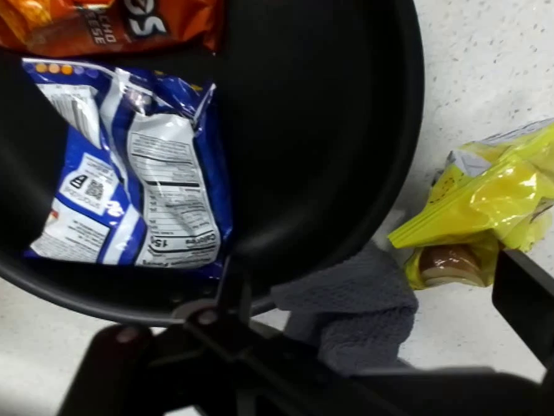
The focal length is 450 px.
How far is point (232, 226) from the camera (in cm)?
29.9
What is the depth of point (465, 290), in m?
0.375
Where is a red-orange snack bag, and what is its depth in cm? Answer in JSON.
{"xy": [57, 29], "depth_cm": 21.6}
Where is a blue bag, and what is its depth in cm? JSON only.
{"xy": [140, 209], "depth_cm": 26.3}
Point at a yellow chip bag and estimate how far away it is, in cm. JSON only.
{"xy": [511, 172], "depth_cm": 22.0}
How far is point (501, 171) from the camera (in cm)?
22.1
